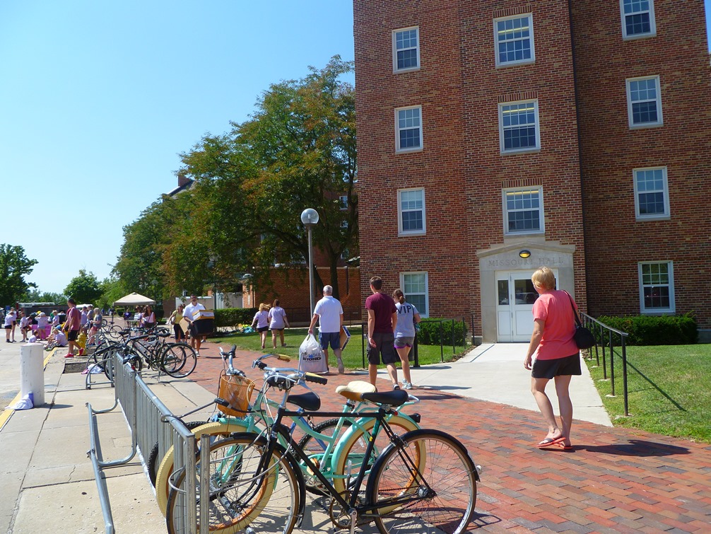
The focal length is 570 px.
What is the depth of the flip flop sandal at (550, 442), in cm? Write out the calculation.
Edge pixels: (536, 445), (564, 438)
Real span ≈ 26.2 cm
Apparent span = √((564 - 536)² + (445 - 438)²) = 29 px
Distance = focal length · real span / apparent span = 570 · 26.2 / 29 = 515.0 cm
